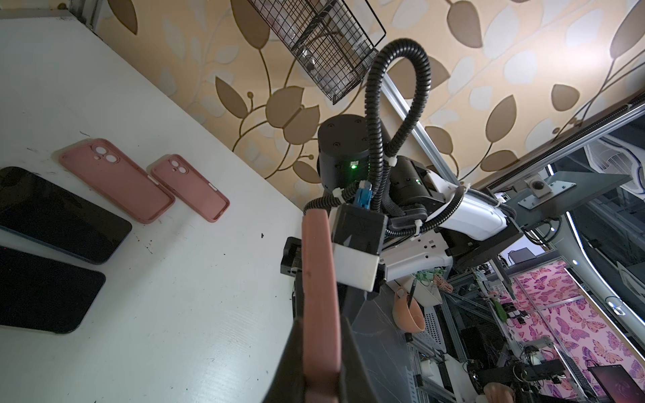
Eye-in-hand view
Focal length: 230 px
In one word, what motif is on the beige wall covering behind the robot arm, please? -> Leaves
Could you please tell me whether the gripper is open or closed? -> The gripper is closed on a pink object.
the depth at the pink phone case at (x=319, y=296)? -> ~7.8 centimeters
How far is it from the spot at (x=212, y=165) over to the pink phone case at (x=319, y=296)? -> ~55.2 centimeters
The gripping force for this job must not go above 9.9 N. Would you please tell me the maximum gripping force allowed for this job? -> The maximum gripping force allowed is 9.9 N.
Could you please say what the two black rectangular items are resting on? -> On the white tabletop
